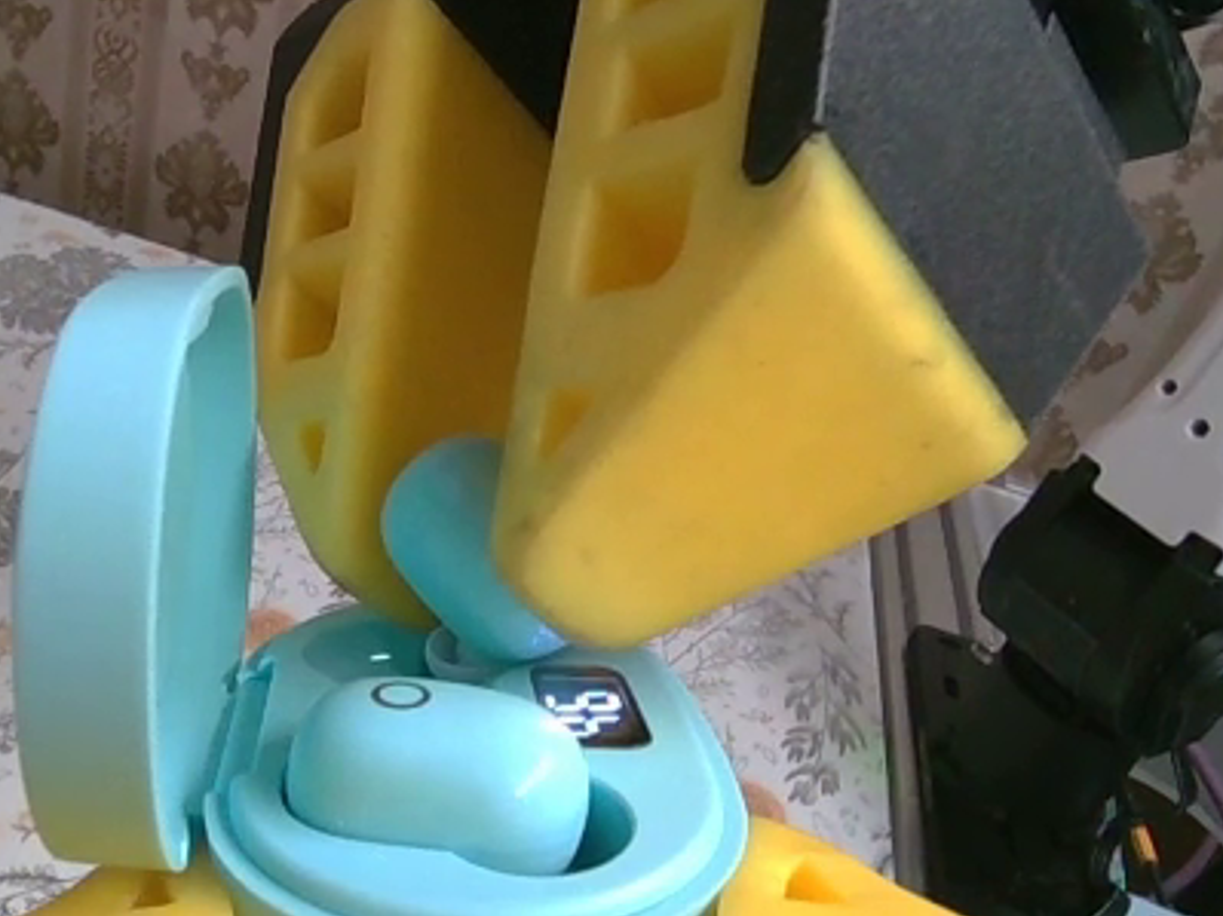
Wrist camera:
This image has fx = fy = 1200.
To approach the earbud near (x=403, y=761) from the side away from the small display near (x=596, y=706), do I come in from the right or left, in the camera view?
Left

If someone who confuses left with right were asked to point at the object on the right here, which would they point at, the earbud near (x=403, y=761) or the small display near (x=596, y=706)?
The earbud

